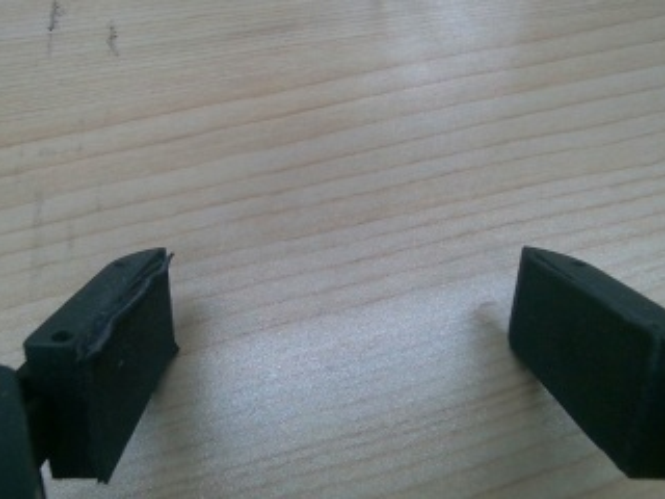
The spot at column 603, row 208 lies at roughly 12.8 centimeters from the camera.
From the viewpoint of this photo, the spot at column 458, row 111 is 14.1 centimeters away.
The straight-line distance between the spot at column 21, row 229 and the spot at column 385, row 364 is 10.1 centimeters.
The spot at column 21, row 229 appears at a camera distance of 11.3 centimeters.
